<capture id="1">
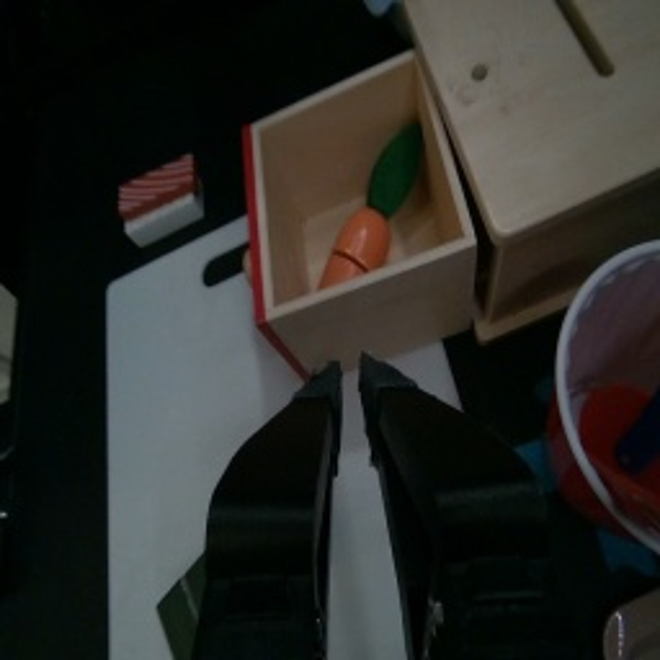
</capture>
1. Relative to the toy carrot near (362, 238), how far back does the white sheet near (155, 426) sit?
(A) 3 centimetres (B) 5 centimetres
B
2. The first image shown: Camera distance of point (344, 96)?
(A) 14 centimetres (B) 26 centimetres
B
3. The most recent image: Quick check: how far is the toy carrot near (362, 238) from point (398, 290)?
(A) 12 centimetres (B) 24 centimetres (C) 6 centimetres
C
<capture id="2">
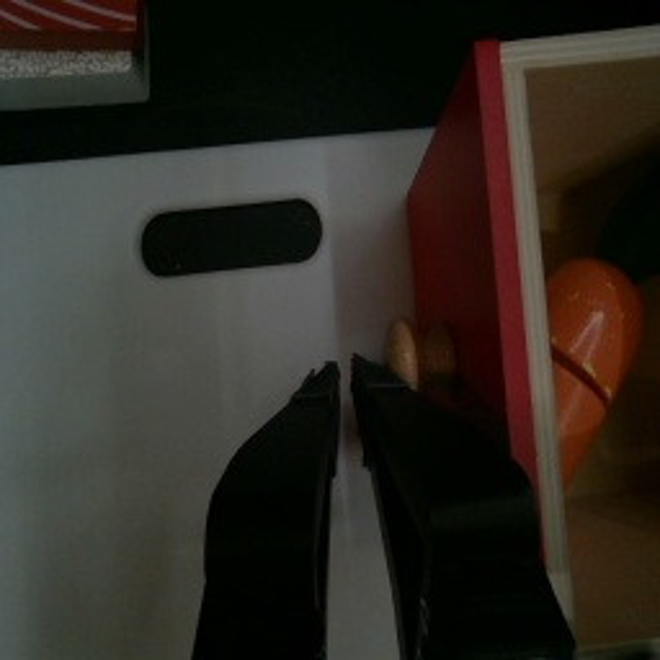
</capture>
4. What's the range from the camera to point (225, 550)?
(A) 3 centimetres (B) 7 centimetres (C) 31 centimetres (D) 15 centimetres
B
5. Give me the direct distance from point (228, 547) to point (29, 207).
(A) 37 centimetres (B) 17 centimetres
B
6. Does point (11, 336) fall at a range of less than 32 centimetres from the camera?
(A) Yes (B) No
A
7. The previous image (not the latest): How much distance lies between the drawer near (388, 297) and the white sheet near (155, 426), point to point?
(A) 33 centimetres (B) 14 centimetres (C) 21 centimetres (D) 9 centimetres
C
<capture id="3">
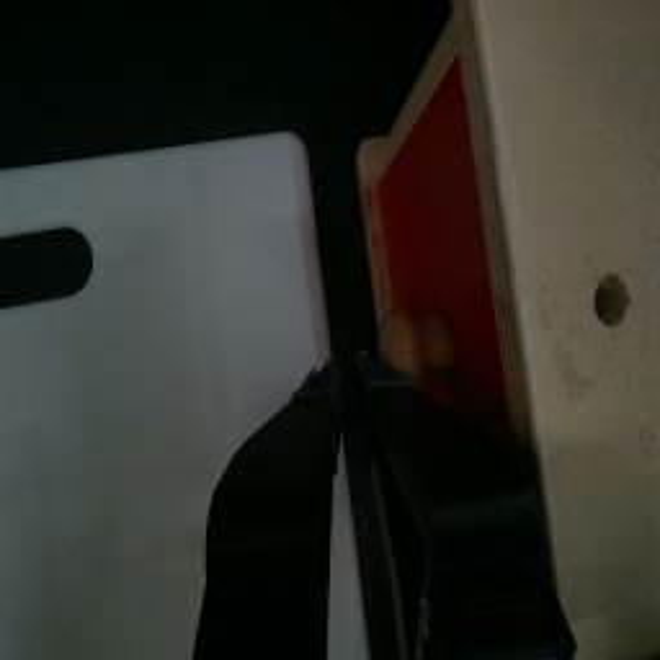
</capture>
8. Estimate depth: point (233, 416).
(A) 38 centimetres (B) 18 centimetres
B
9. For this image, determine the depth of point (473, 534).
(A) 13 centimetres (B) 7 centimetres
B
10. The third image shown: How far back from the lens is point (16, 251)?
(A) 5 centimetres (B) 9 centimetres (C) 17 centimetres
C
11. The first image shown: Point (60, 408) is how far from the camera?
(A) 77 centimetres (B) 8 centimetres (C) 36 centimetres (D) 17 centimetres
C
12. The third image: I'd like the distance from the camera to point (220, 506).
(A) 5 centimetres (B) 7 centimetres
B
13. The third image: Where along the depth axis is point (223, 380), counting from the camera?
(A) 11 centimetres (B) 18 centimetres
B
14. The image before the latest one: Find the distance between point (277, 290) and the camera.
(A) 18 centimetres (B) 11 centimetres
A
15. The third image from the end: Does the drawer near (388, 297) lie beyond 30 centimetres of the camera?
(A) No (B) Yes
A
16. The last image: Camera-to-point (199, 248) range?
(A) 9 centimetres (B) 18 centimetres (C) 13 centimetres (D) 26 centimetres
B
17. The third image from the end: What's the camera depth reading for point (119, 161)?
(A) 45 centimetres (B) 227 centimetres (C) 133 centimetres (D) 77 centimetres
A
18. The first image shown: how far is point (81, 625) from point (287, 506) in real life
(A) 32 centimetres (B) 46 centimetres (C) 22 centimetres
A
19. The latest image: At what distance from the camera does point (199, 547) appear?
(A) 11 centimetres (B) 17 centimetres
B
